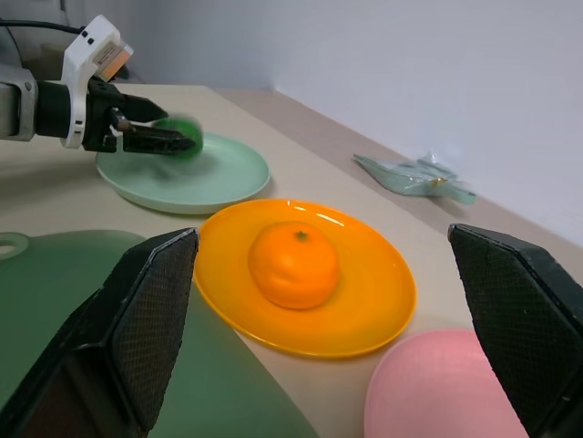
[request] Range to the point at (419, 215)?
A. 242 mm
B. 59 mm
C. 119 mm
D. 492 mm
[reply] D.
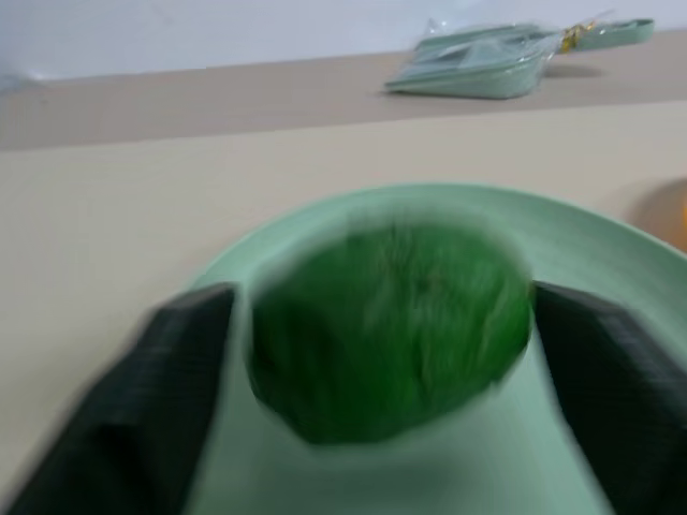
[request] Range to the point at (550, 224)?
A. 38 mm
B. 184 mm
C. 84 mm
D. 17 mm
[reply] B.
